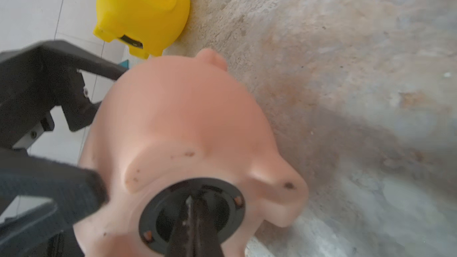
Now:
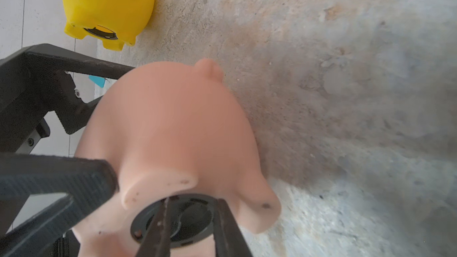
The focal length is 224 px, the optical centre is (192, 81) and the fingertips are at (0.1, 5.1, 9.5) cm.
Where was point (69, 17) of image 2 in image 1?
[99, 21]
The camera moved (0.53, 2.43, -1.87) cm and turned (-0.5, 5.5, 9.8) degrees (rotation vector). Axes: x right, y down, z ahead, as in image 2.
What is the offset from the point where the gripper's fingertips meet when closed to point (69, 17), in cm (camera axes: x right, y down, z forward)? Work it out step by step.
In image 1: (99, 21)
Lens distortion: small
Corrected for the turn = (99, 21) rotated by (0.5, -5.5, -9.8) degrees = (63, 35)
Shift in y = 35 - 17 = 18 px
Pixels from centre = 35 - 81 = -46 px
Depth = (focal length × move down - pixels from centre × move ahead) / shift = (224 × 2.43 - (-46) × (-1.87)) / 18 = (544.32 - 86.02) / 18 = 458.3 / 18 = 25.5 cm
Right of the camera ≈ -14.0 cm
Down from the camera ≈ -6.8 cm
Offset = (right, down, depth) - fingertips = (-14.0, -6.8, 25.5) - (0.1, 5.1, 9.5) = (-14.1, -11.9, 16.0) cm
Between the fingers? no
